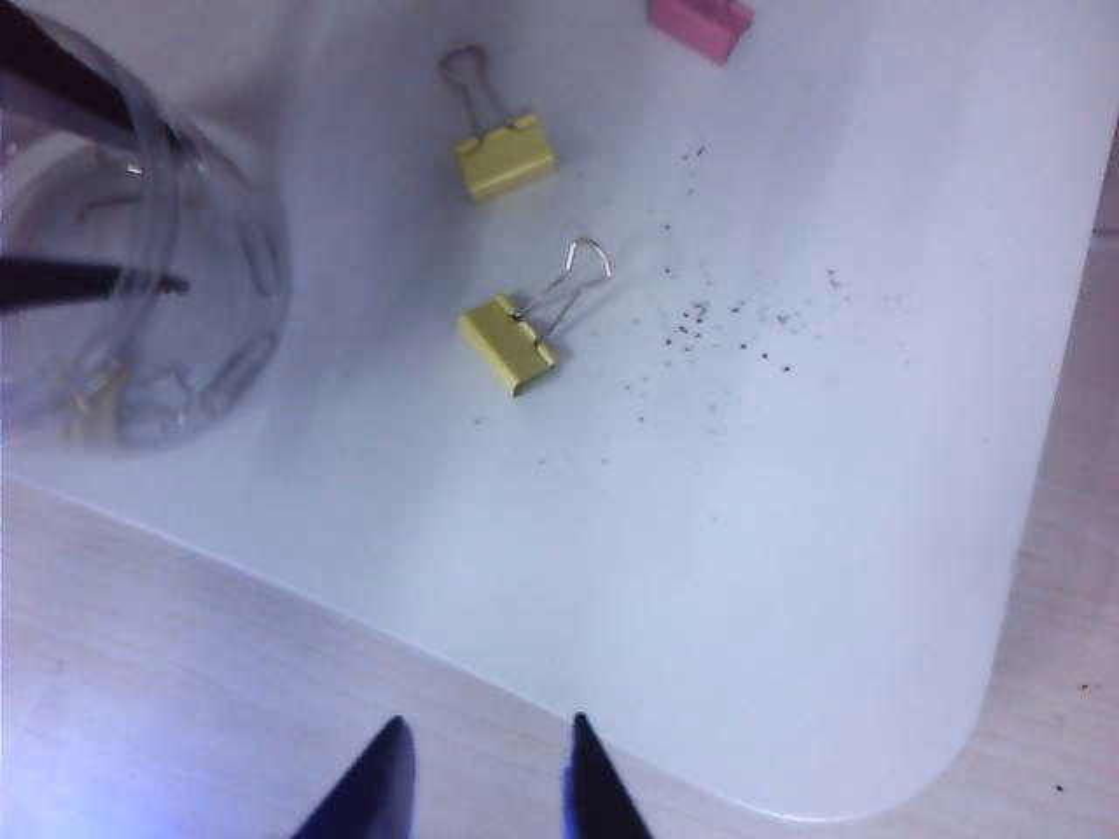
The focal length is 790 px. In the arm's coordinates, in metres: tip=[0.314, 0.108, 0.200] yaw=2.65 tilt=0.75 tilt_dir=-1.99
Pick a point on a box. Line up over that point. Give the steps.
Box: pixel (142, 298)
Spot straight below the gripper: (571, 642)
Gap right in the image ~ -0.129 m
Gap up in the image ~ 0.097 m
Image right, in the arm's axes = (cos(yaw), sin(yaw)) = (cos(2.65), sin(2.65)) = (-0.882, 0.472)
Image up, in the arm's axes = (-sin(yaw), cos(yaw)) = (-0.472, -0.882)
Move = gap right * image right + gap up * image up = -0.129 * (-0.882, 0.472) + 0.097 * (-0.472, -0.882) = (0.068, -0.146) m
Goal = tip + move = (0.314, 0.108) + (0.068, -0.146) = (0.382, -0.038) m
Distance to move = sqrt(0.068**2 + (-0.146)**2) = 0.161 m
Lined up to begin with (within 0.02 m)? 0.161 >= 0.02, so no
